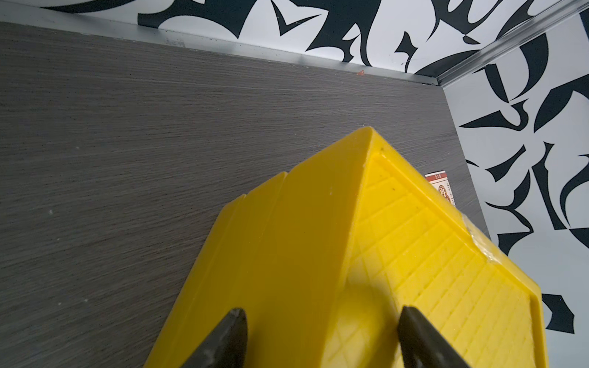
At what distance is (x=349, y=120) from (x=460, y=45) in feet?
1.360

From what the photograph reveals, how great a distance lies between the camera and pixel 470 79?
693 mm

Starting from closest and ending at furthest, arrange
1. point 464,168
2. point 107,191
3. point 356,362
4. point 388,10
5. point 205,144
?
point 356,362 < point 107,191 < point 205,144 < point 388,10 < point 464,168

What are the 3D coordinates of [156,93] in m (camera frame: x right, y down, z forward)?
(-0.150, -0.093, 0.286)

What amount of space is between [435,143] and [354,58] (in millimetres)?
296

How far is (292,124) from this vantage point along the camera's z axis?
14.68 inches

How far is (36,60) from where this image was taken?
0.242m

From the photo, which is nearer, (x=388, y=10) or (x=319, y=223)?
(x=319, y=223)

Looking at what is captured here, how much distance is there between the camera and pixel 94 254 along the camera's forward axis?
0.751 feet

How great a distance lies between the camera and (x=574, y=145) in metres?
0.539

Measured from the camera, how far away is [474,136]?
2.331 feet

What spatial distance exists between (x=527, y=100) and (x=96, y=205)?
906 mm

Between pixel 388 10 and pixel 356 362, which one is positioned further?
pixel 388 10

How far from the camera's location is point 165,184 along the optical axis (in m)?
0.269

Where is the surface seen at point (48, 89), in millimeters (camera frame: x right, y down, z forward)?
(-217, -78, 241)

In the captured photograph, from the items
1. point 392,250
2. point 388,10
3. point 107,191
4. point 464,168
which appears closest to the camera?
point 392,250

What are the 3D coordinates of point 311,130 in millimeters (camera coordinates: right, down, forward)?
(30, -81, 391)

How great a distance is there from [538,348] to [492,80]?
75.3 centimetres

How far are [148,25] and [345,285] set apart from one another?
369 mm

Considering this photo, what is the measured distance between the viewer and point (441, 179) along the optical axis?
577 millimetres

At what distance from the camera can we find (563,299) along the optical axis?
1.978ft

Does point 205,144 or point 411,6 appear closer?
point 205,144

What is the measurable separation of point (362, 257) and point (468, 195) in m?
0.722
